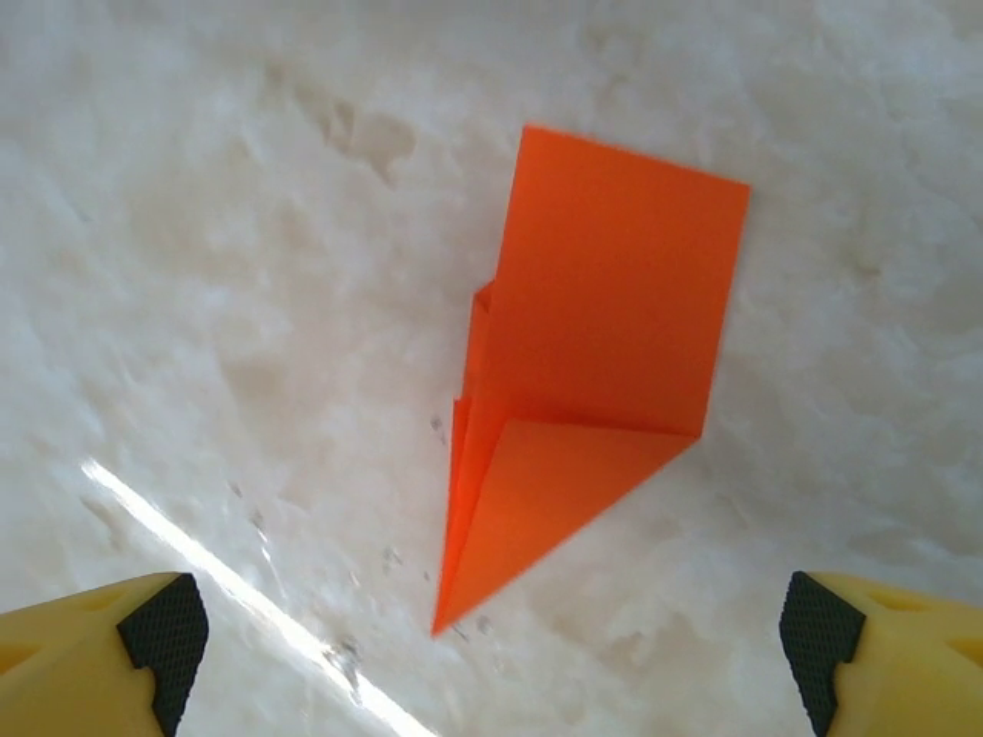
For alignment with the paper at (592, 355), the direction of travel is right.
The remaining forward travel before the fingers are even with the paper is 14.4 cm.
